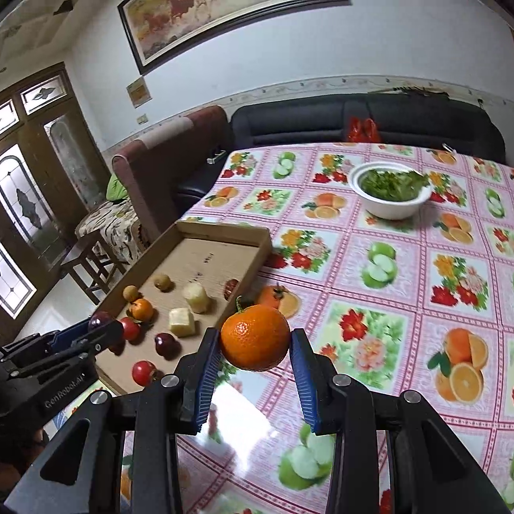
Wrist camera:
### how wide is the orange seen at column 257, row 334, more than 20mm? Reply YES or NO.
YES

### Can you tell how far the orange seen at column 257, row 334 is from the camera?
approximately 11.1cm

